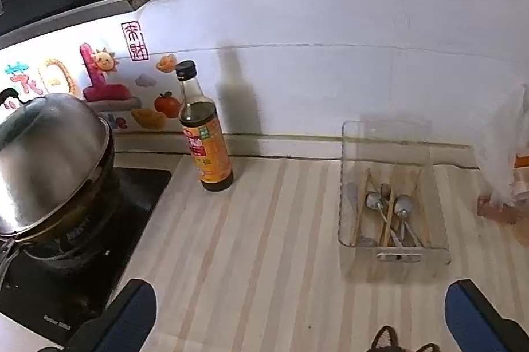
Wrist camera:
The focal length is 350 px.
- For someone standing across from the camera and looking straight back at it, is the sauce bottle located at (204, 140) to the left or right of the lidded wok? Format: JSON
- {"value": "left"}
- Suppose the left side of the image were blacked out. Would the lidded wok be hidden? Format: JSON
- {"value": "yes"}
